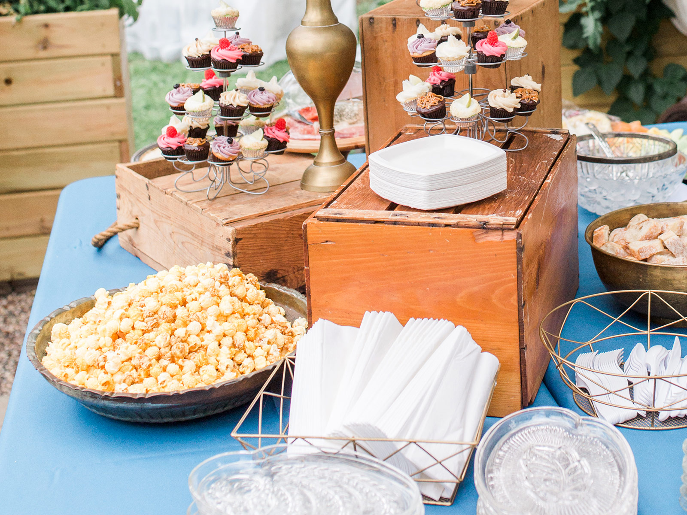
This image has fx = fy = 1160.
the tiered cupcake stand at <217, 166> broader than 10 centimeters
yes

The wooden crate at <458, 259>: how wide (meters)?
About 0.375 meters, judging by the image.

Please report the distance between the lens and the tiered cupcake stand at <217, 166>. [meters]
Maybe 2.016 meters.

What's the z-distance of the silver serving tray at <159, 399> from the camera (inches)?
Approximately 60.6 inches.

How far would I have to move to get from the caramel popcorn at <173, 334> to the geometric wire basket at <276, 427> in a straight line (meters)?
0.195 meters or so.

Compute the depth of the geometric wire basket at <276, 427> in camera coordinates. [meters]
Maybe 1.631 meters.

